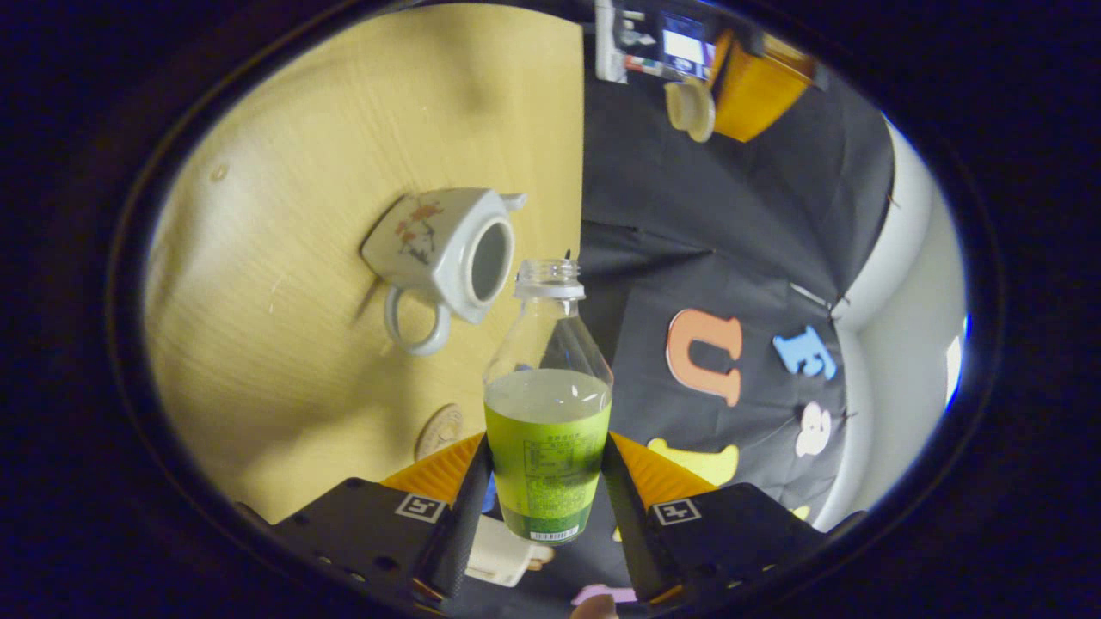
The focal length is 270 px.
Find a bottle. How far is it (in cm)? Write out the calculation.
Location: (548, 372)
Opposite edges: (484, 402), (611, 402)
Size in the image = 611 - 484 = 127 px
Real size ≈ 5.6 cm
Distance from the camera = focal length · real size / size in the image = 270 · 5.6 / 127 = 11.9 cm
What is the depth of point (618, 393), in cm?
69.5
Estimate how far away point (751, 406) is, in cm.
70.8
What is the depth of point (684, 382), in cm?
73.4
